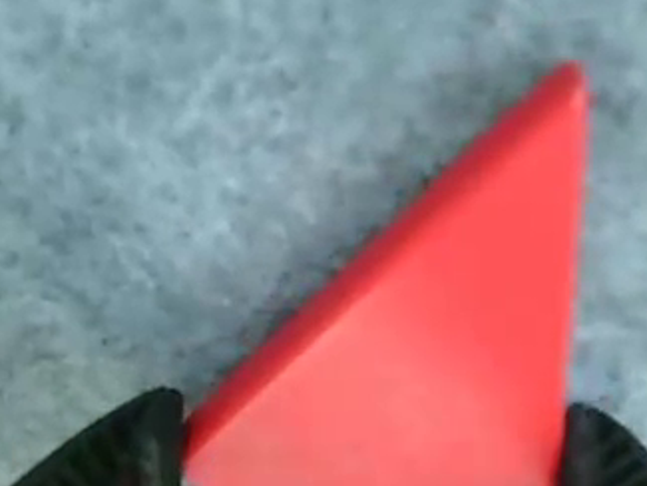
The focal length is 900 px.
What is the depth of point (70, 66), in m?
0.101
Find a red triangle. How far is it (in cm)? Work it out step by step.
Location: (385, 439)
Edge pixels: (258, 351), (563, 376)
Size in the image = √((563 − 258)² + (376 − 351)²) = 306 px
Real size ≈ 3.5 cm
Depth = focal length × real size / size in the image = 900 × 3.5 / 306 = 10.3 cm
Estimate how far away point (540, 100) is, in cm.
9.1
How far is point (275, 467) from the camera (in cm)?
10.9
